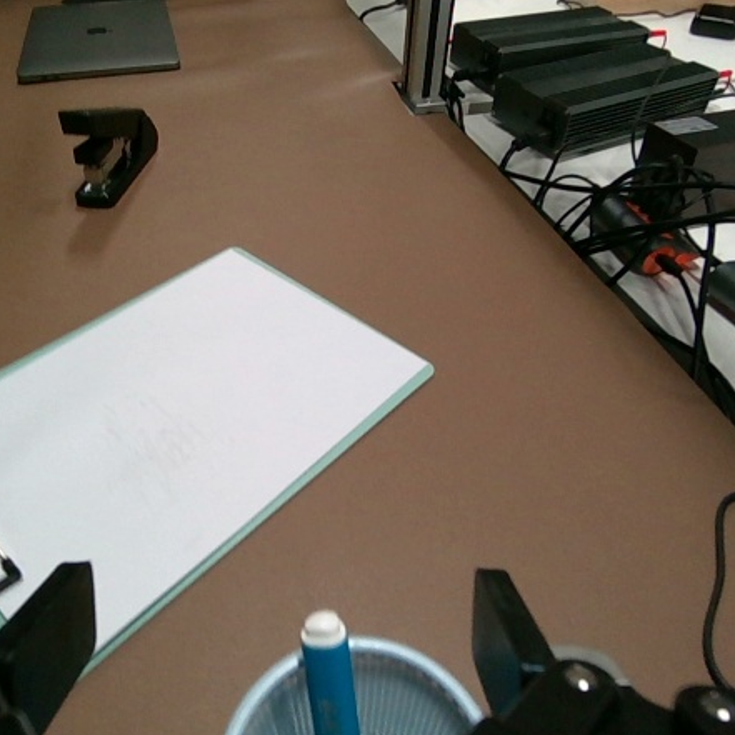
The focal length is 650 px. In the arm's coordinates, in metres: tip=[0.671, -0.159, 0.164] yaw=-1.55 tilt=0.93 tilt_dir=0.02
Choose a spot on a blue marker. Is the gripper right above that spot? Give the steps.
Blue marker: pixel (329, 684)
Going straight down, the gripper lands at: (300, 696)
Offset right in the picture: about 0.010 m
Offset up in the picture: about -0.002 m
Picture right, in the arm's axes = (cos(yaw), sin(yaw)) = (cos(-1.55), sin(-1.55)) = (0.021, -1.000)
Picture up, in the arm's axes = (-sin(yaw), cos(yaw)) = (1.000, 0.021)
Move = offset right * picture right + offset up * picture up = 0.010 * (0.021, -1.000) + (-0.002) * (1.000, 0.021) = (-0.002, -0.010) m
New position = tip + move = (0.671, -0.159) + (-0.002, -0.010) = (0.669, -0.169) m
Length of the move = sqrt((-0.002)^2 + (-0.010)^2) = 0.010 m
Lined up (within 0.02 m)? 0.010 < 0.02, so yes
